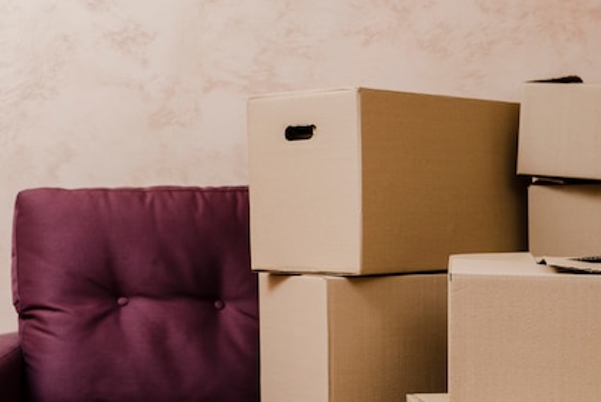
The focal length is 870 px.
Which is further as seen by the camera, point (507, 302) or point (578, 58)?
point (578, 58)

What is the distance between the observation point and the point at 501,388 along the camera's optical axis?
1.13 metres

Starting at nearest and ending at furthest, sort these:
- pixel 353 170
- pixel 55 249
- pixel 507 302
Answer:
1. pixel 507 302
2. pixel 353 170
3. pixel 55 249

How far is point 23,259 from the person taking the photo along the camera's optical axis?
1778 mm

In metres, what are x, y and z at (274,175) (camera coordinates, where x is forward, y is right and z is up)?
(1.50, -0.04, 0.04)

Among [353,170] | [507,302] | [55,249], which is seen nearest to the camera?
[507,302]

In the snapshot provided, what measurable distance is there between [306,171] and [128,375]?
583 mm

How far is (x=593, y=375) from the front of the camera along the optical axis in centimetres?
111

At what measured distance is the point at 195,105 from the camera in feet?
6.75

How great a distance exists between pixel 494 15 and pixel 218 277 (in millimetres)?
906

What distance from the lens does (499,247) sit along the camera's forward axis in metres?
1.63

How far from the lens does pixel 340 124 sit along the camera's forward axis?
1.41 metres

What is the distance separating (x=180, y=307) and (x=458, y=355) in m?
0.77

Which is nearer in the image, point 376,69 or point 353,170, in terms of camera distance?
point 353,170

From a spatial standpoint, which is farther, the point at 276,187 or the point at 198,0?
the point at 198,0

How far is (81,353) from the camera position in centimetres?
172

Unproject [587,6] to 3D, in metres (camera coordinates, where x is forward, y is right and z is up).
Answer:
(2.06, 0.68, 0.46)

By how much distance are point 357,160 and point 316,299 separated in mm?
240

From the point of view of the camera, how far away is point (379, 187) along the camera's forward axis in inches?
56.1

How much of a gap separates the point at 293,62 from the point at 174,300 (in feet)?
2.13

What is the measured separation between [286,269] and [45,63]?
92 cm

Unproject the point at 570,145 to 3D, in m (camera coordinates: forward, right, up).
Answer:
(1.53, 0.47, 0.10)

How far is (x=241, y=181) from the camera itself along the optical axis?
80.7 inches
